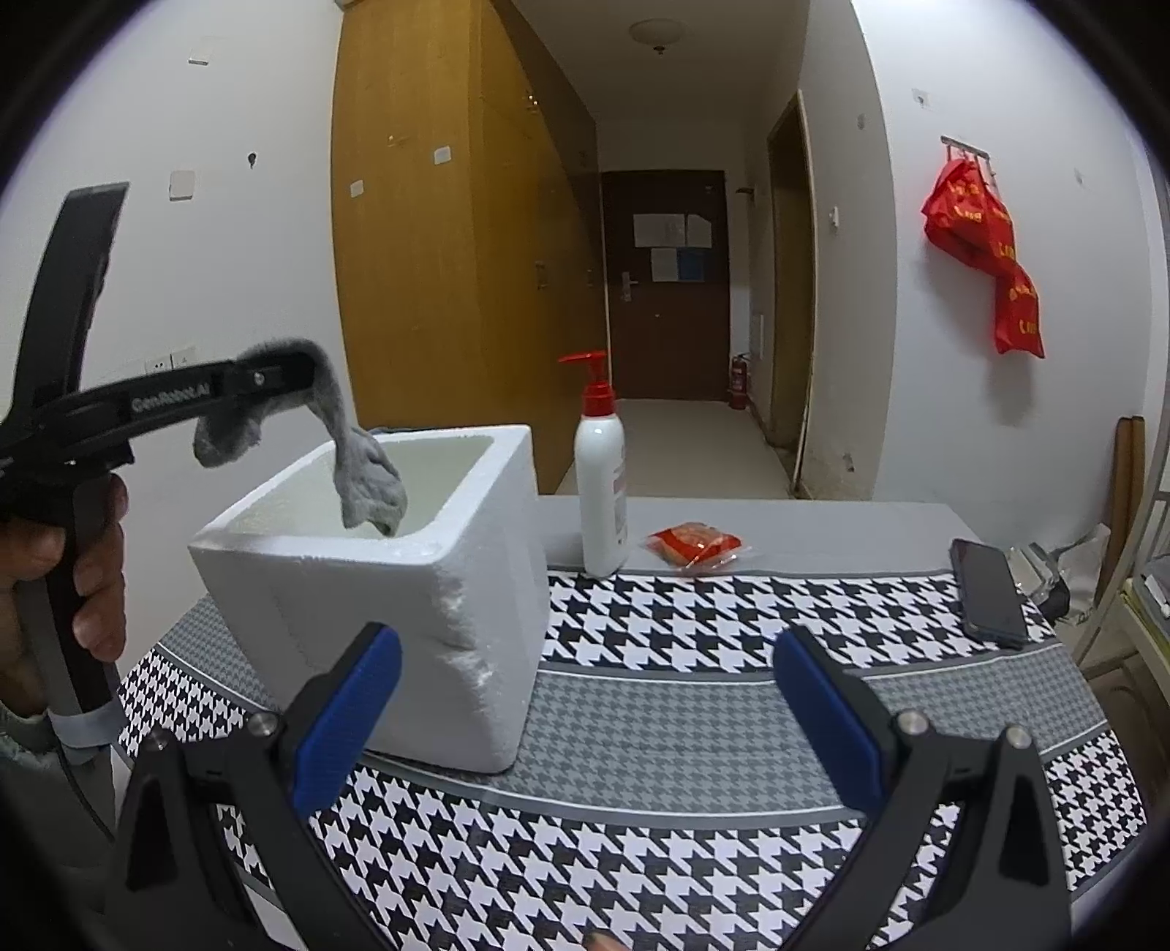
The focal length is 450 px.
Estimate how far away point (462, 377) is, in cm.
144.2
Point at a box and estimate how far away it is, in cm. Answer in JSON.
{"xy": [381, 585], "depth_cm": 16.7}
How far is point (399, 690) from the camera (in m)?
0.199
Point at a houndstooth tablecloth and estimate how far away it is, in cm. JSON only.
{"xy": [695, 622], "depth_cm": 35.0}
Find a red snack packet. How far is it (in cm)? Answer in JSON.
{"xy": [695, 546], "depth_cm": 41.2}
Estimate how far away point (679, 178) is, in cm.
296.8
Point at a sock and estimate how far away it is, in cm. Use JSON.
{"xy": [359, 460], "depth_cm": 20.2}
